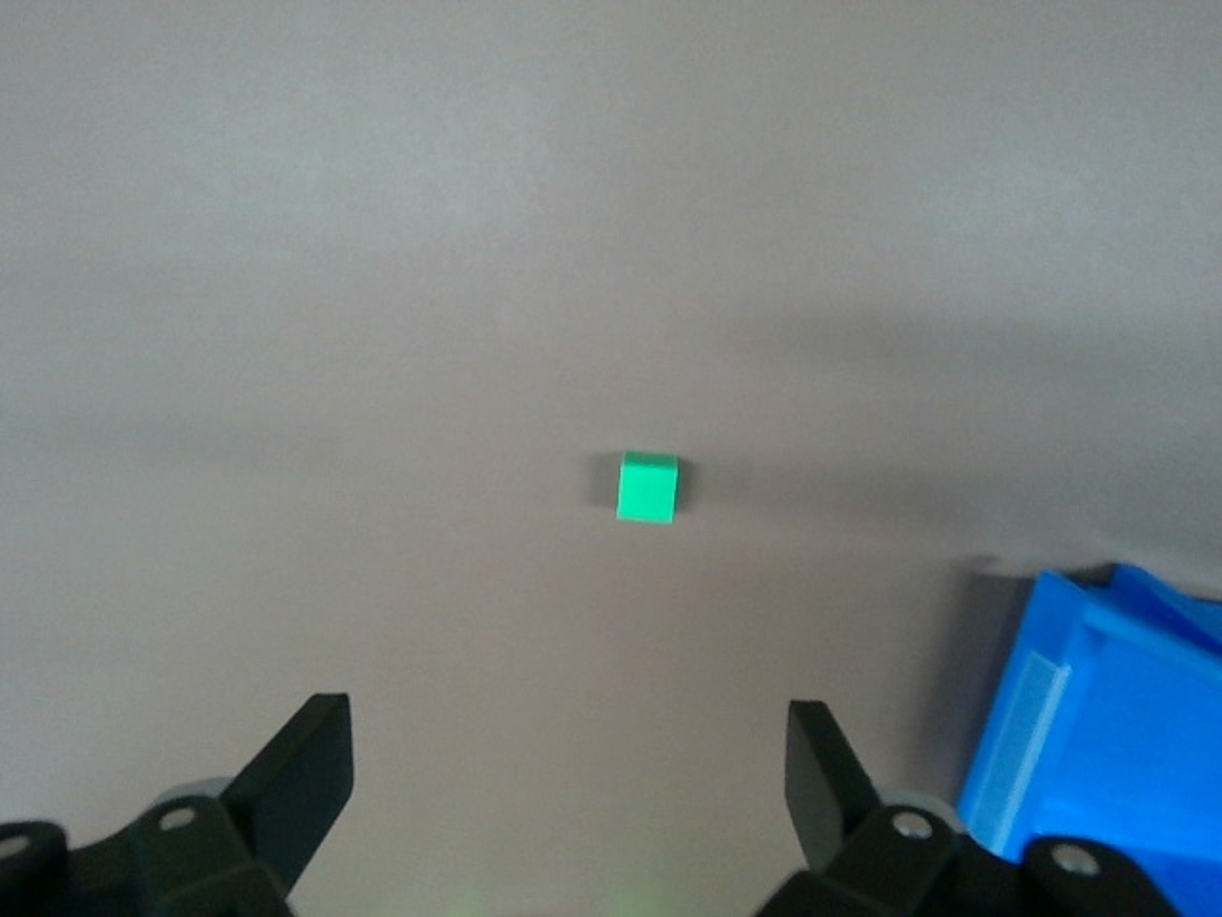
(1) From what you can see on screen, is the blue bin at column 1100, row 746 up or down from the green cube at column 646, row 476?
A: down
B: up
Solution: A: down
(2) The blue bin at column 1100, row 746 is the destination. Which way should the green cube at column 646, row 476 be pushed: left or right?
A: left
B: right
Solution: B: right
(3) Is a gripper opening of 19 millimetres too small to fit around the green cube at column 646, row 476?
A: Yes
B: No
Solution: A: Yes
